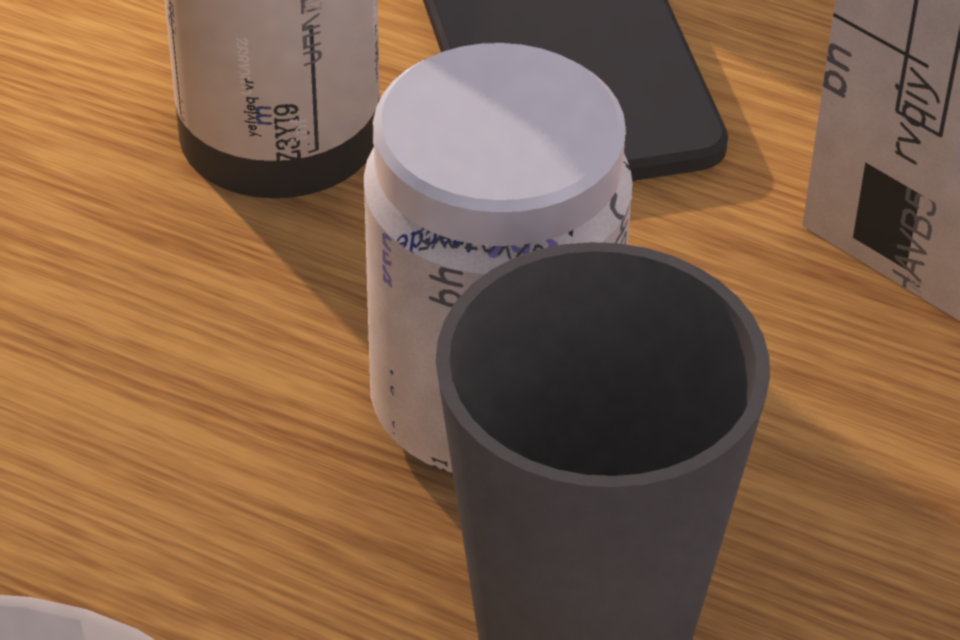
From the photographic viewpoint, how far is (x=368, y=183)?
60.8cm

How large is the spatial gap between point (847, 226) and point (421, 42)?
6.05 inches

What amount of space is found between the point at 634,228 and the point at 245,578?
0.543ft

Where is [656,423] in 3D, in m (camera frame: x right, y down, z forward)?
(0.042, 0.025, 0.588)

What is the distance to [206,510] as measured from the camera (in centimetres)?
64.1

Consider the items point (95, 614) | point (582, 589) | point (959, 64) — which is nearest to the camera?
point (582, 589)

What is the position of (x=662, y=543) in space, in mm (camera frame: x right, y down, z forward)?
(39, 48, 534)

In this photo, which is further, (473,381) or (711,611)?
(711,611)

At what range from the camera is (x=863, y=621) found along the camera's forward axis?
61.9cm

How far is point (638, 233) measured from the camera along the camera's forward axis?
0.71 meters

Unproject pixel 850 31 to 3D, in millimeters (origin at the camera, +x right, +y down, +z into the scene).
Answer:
(99, -77, 660)

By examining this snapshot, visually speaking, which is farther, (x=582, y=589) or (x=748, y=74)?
(x=748, y=74)

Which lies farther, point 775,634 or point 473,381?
point 775,634

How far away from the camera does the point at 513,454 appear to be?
51.8cm

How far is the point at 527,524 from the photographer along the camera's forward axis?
1.742ft

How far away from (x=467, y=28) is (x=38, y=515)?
0.717ft

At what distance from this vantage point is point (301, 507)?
2.108 ft

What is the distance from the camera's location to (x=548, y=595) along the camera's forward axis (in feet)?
1.80

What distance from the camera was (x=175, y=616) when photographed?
61.8cm

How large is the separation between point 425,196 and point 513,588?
95mm

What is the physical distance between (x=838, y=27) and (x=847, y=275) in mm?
78

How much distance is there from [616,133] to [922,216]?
0.12m

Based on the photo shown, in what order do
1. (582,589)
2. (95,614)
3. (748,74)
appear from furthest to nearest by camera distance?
(748,74) → (95,614) → (582,589)
